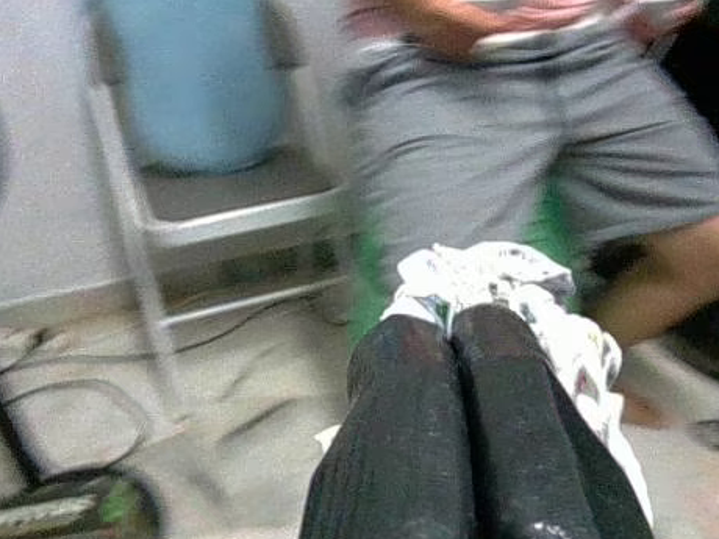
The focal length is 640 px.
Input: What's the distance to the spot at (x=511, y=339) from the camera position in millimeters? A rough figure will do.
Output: 83 mm.
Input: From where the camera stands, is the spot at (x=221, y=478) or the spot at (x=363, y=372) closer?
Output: The spot at (x=363, y=372).
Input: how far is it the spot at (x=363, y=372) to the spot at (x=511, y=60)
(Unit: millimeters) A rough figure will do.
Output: 760 mm.
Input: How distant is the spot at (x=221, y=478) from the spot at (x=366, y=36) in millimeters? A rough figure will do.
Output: 737 mm.
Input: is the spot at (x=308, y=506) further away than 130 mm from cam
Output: No.
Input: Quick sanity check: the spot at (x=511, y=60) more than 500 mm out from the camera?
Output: Yes.
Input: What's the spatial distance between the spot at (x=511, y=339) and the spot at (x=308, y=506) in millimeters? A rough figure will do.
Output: 35 mm.
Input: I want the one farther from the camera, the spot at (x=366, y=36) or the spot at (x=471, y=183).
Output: The spot at (x=366, y=36).
